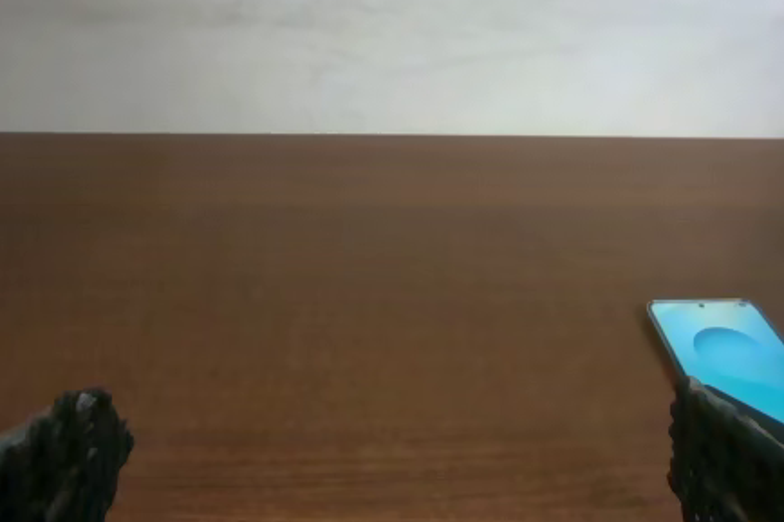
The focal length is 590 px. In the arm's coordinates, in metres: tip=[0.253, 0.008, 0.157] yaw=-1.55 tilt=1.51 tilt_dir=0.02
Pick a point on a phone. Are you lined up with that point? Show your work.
Phone: pixel (728, 347)
Going straight down, the gripper lands: below the picture
Gap right in the picture ~ 0.192 m
Gap up in the picture ~ 0.189 m
Picture right, in the arm's axes = (cos(yaw), sin(yaw)) = (cos(-1.55), sin(-1.55)) = (0.021, -1.000)
Picture up, in the arm's axes = (-sin(yaw), cos(yaw)) = (1.000, 0.021)
Move = gap right * picture right + gap up * picture up = 0.192 * (0.021, -1.000) + 0.189 * (1.000, 0.021) = (0.193, -0.188) m
Goal = tip + move = (0.253, 0.008) + (0.193, -0.188) = (0.446, -0.180) m
Length of the move = sqrt(0.193**2 + (-0.188)**2) = 0.269 m
Lined up (within 0.02 m)? 0.269 >= 0.02, so no
